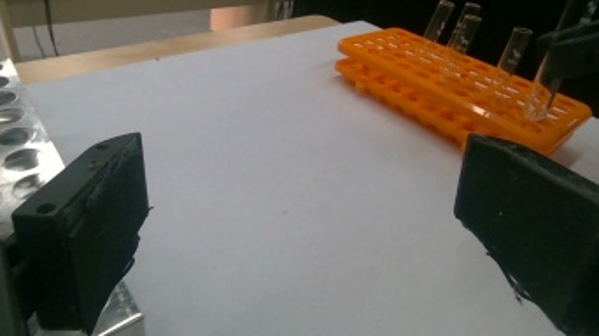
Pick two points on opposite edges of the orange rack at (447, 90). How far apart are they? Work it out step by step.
True size ≈ 23.9 cm
Edges: (338, 49), (563, 142)
Size in pixels = √((563 − 338)² + (142 − 49)²) = 243 px
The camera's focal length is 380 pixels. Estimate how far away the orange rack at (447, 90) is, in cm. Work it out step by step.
Depth = focal length × true size ÷ size in pixels = 380 × 23.9 ÷ 243 = 37.4 cm
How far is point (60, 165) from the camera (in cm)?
19.7
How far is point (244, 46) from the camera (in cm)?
53.6
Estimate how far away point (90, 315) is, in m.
0.070
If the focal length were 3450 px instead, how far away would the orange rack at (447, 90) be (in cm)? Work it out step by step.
Depth = focal length × true size ÷ size in pixels = 3450 × 23.9 ÷ 243 = 339.3 cm
